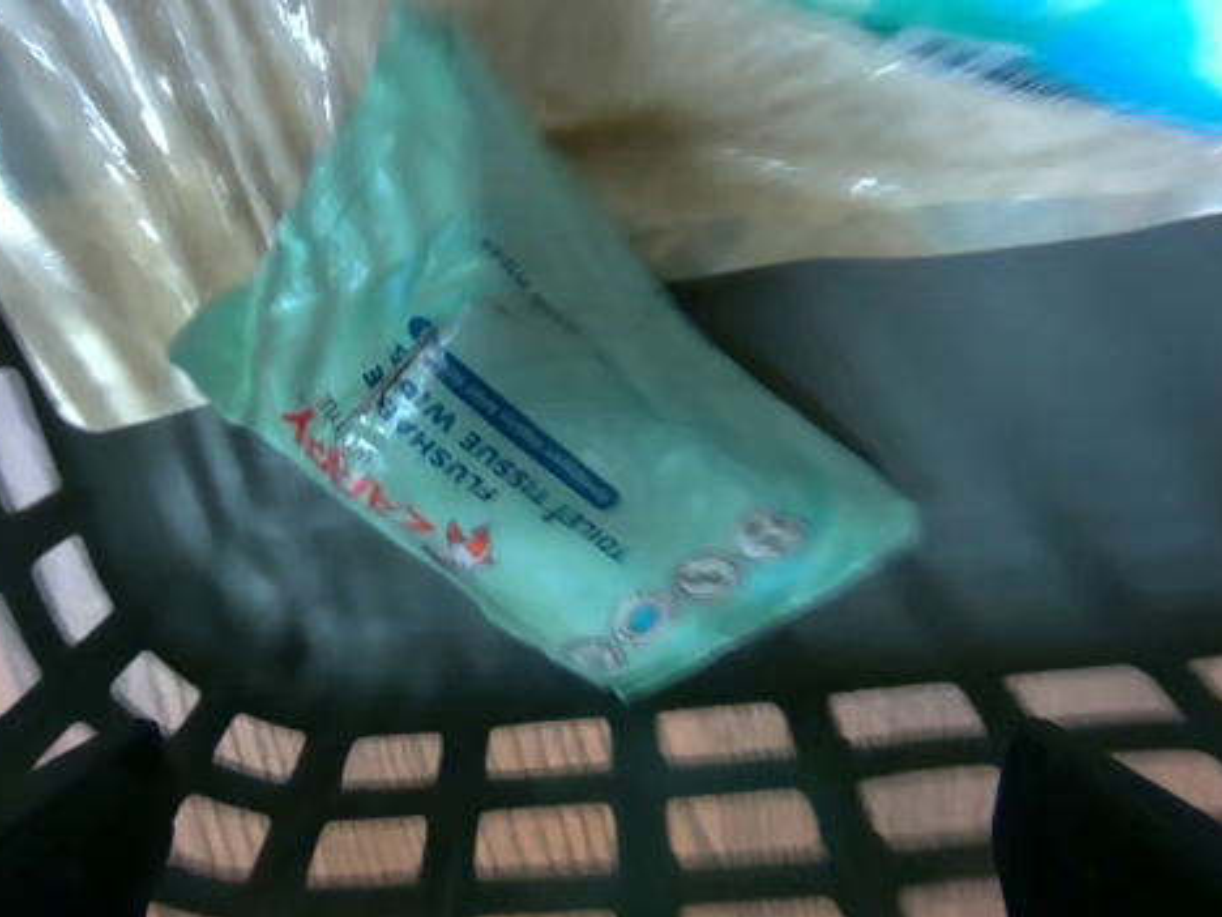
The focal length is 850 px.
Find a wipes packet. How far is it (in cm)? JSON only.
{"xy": [450, 348], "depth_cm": 13.2}
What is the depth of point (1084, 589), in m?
0.18
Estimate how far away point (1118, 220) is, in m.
0.15
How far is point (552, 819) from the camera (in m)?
0.16
